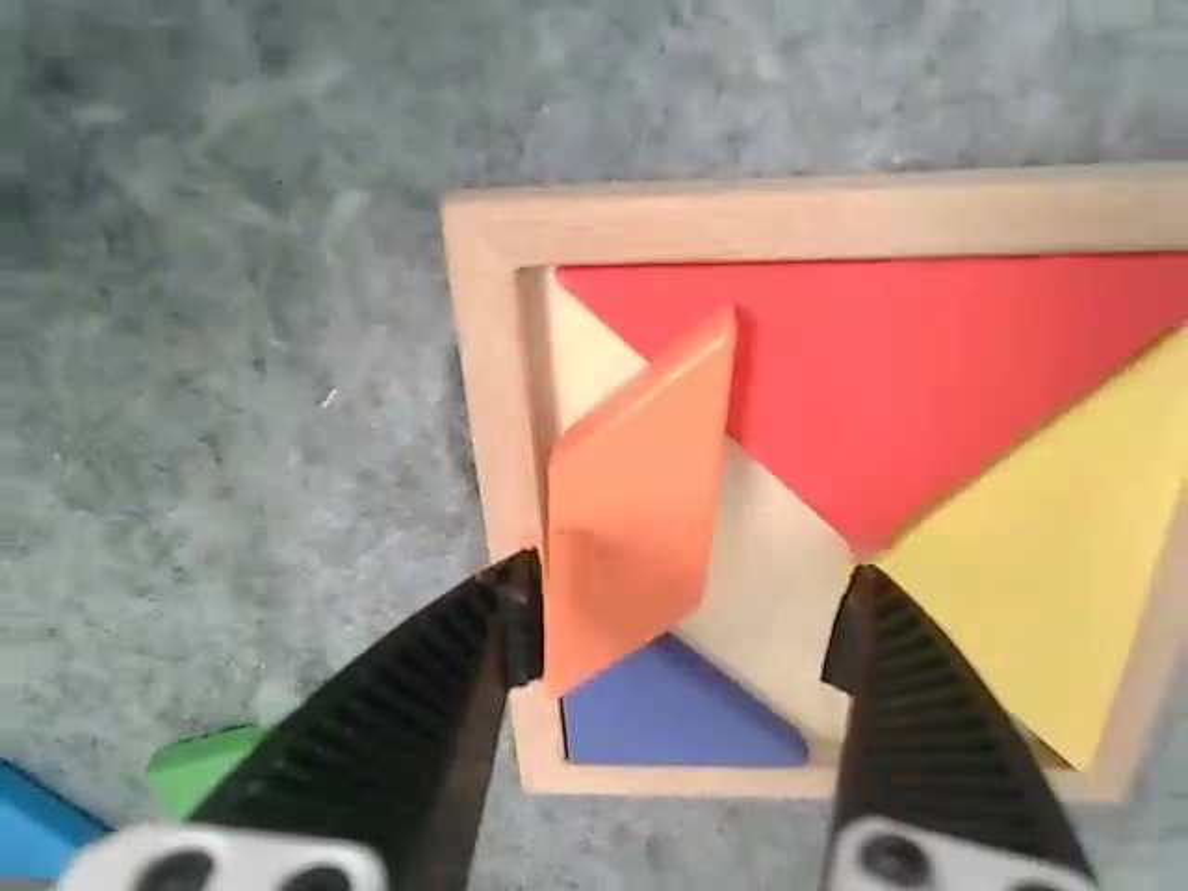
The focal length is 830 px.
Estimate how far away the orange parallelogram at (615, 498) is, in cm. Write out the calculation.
Actual span ≈ 2.8 cm
Edge pixels: (546, 492), (717, 509)
Span in the image = sqrt((717 - 546)^2 + (509 - 492)^2) = 172 px
Depth = focal length * actual span / span in the image = 830 * 2.8 / 172 = 13.5 cm
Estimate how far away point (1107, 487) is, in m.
0.136
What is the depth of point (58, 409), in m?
0.146
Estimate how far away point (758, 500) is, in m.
0.145
